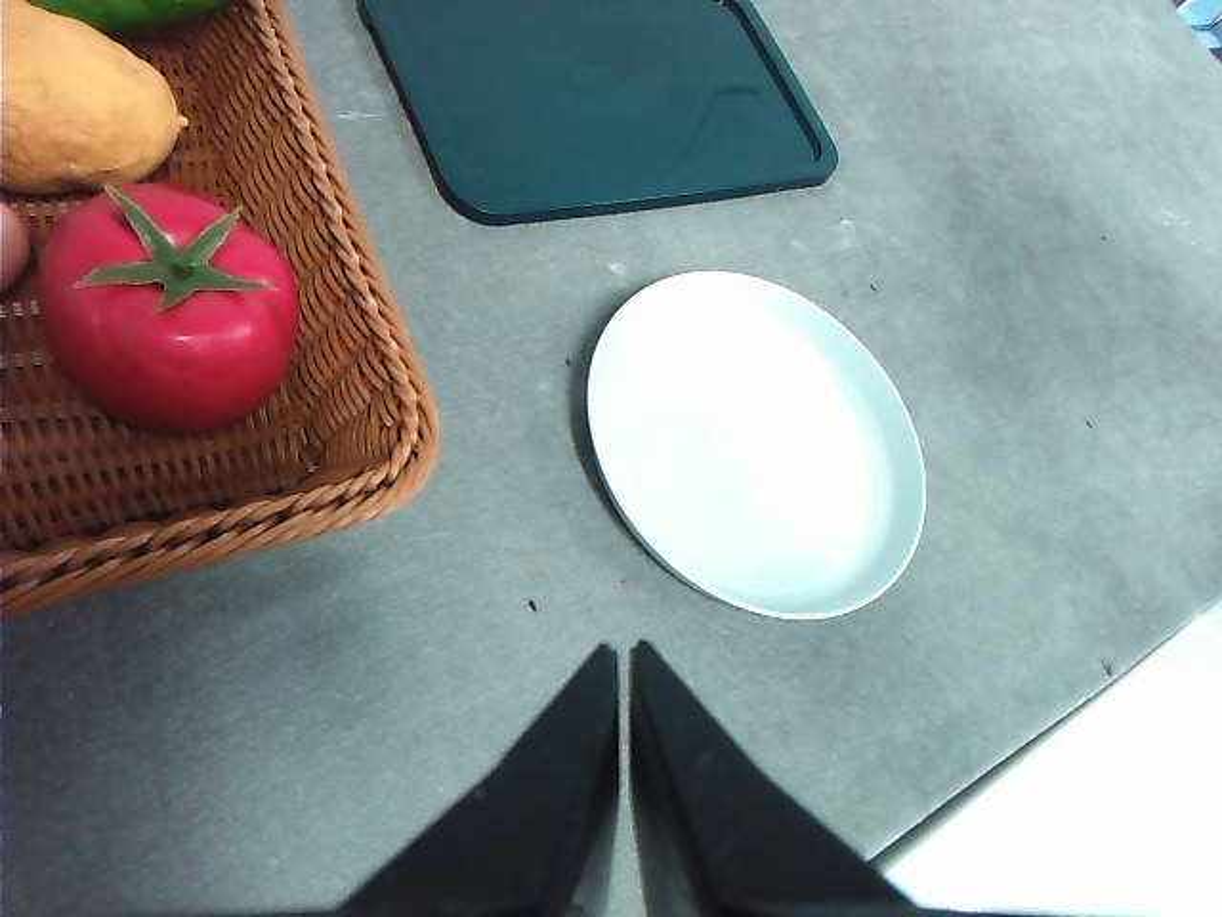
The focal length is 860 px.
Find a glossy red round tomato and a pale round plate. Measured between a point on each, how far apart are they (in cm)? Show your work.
Glossy red round tomato: pixel (170, 308), depth ≈ 27.0 cm
Pale round plate: pixel (753, 444), depth ≈ 43.8 cm
Gap across the image ≈ 20.9 cm
Depth gap = 43.8 − 27.0 = 16.8 cm
Total distance = √(gap across the image² + depth gap²) = √(20.9² + 16.8²) = 26.8 cm
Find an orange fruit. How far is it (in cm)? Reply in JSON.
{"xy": [77, 107], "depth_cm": 30.5}
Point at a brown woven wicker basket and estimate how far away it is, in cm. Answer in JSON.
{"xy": [361, 413], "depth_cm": 32.2}
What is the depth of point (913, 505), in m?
0.45
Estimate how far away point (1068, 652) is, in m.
0.47
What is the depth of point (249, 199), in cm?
36.2
